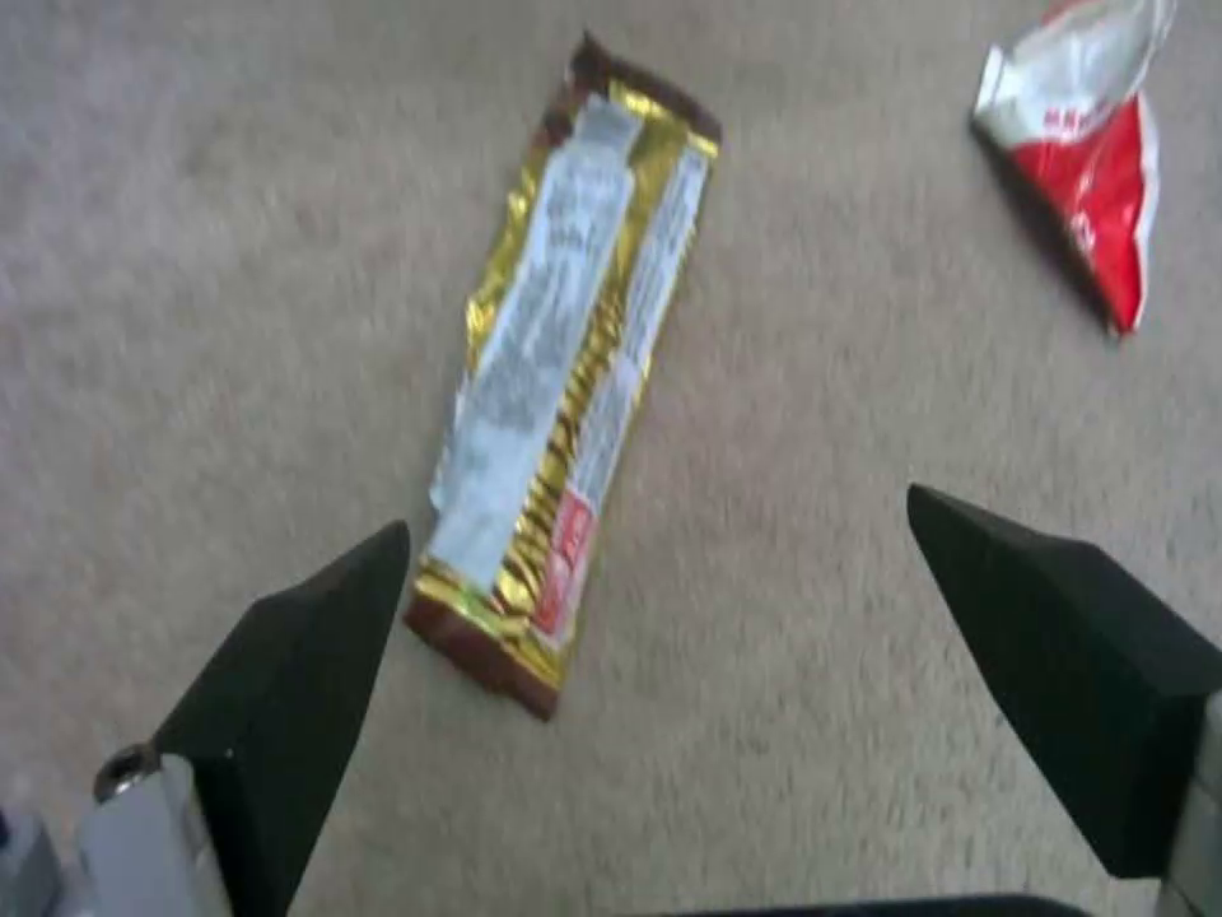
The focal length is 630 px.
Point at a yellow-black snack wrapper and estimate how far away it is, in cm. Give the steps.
Location: (572, 381)
Edges: (466, 347), (639, 398)
Size in the image = √((639 - 466)² + (398 - 347)²) = 180 px
Physical size ≈ 6.2 cm
Distance from the camera = focal length · physical size / size in the image = 630 · 6.2 / 180 = 21.7 cm
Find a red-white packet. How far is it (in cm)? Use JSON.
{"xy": [1095, 192], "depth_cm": 30.3}
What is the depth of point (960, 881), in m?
0.200
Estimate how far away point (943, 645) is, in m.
0.228
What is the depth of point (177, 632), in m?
0.169
